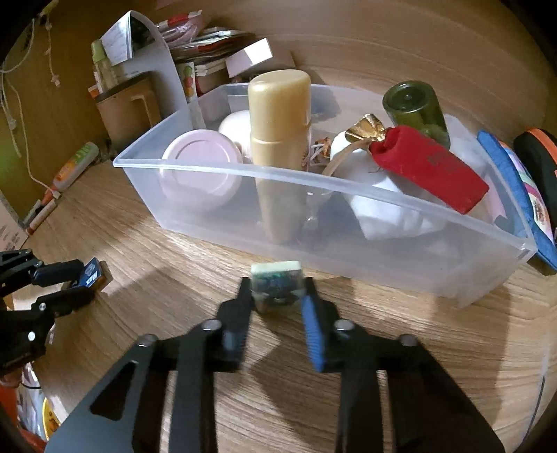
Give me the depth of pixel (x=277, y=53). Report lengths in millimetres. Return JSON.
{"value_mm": 205}
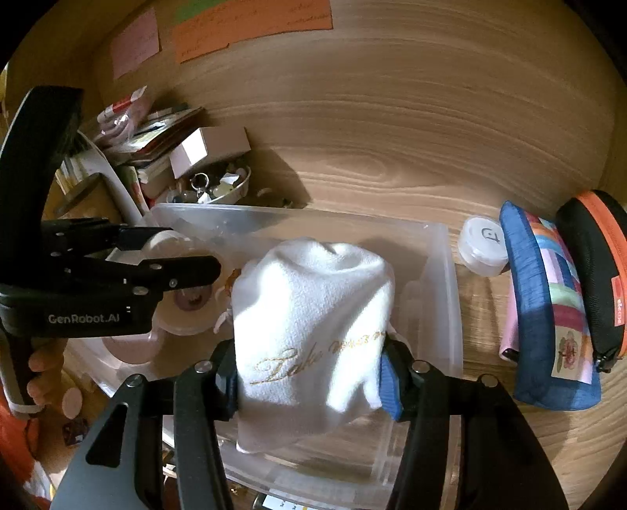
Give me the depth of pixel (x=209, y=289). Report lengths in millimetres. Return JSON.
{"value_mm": 159}
